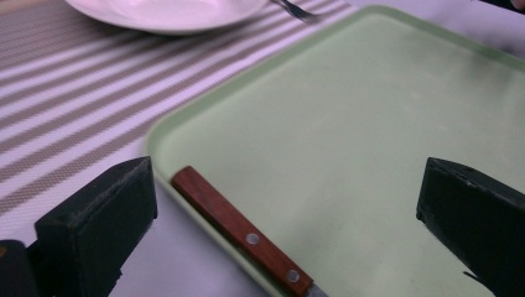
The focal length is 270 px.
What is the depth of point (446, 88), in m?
0.27
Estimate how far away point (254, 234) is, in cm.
14.4
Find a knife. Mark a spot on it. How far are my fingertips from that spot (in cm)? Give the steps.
Where the fingertips would meet: at (286, 164), depth: about 11.2 cm
Knife: at (240, 233), depth: about 14.4 cm
Forward = object depth - fingertip depth = 14.4 - 11.2 = 3.2 cm
Right of the fingertips: about -2.2 cm
Down from the fingertips: about 3.9 cm
Straight-line distance = sqrt(forward^2 + right^2 + down^2) = sqrt(3.2^2 + (-2.2)^2 + 3.9^2) = 5.5 cm
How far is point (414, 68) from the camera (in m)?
0.29
